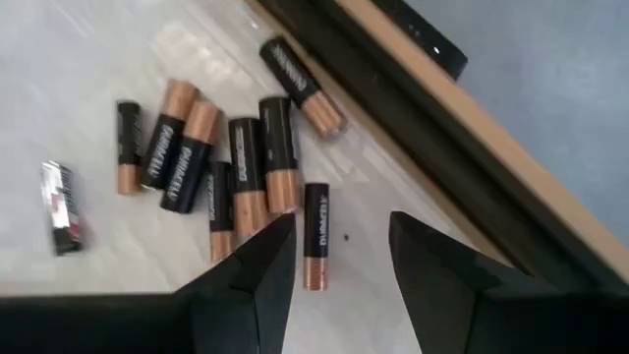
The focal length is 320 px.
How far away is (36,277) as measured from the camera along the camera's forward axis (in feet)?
0.499

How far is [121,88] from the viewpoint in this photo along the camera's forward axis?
15.8cm

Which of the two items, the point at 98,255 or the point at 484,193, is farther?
the point at 98,255

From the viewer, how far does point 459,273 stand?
0.064 metres

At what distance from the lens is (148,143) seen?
0.151m

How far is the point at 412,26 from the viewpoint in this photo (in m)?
0.134

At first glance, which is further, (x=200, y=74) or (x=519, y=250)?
(x=200, y=74)

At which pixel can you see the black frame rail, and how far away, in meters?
[413,108], 0.125 meters

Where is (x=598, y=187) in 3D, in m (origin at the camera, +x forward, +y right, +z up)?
(0.124, 0.112, -0.004)

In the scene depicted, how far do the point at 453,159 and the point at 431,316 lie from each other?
6.5 cm

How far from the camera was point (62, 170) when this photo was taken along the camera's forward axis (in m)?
0.152

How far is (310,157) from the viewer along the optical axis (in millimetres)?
142

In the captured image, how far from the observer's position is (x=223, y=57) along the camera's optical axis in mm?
153

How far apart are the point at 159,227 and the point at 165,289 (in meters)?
0.028

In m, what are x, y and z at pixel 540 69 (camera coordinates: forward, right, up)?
(0.133, 0.096, 0.045)

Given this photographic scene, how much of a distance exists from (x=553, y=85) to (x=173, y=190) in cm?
16.7

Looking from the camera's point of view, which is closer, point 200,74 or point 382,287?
point 382,287

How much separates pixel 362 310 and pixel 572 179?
100mm

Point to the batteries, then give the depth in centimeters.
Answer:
(236, 168), 13.3 centimeters
